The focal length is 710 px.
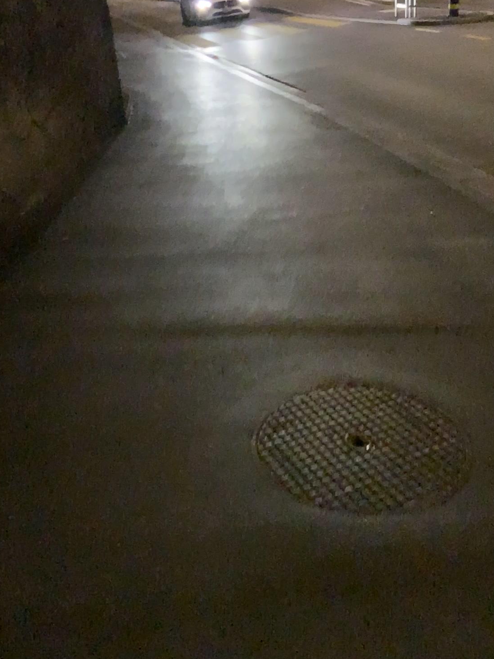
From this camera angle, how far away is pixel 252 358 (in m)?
2.94

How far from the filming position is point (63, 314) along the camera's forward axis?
3421mm

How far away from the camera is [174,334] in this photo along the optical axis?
10.4 feet

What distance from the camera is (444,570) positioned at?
1.87 m

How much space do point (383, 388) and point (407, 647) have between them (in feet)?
3.77

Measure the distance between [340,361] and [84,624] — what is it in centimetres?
147

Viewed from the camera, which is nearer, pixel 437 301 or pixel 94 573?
pixel 94 573

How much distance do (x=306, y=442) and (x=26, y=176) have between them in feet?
10.9

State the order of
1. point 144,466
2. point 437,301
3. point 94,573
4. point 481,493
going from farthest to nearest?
1. point 437,301
2. point 144,466
3. point 481,493
4. point 94,573

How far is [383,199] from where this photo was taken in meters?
4.77

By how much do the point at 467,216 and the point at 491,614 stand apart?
310 cm

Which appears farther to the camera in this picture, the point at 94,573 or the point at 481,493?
the point at 481,493

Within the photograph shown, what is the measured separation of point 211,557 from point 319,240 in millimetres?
2509

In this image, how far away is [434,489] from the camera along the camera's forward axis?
216cm

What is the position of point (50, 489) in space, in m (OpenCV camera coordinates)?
(-0.62, 0.50, 2.27)

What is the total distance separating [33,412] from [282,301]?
1.29m

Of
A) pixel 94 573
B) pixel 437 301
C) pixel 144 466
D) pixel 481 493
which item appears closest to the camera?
pixel 94 573

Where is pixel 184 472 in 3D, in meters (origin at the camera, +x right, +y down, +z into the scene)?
(-0.20, 0.46, 2.31)

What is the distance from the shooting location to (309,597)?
71.5 inches

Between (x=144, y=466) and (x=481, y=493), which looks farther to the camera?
(x=144, y=466)

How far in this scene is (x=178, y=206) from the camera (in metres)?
4.83

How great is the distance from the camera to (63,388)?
9.22 feet

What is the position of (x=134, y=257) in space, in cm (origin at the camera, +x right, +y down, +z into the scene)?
(-64, -41, 405)
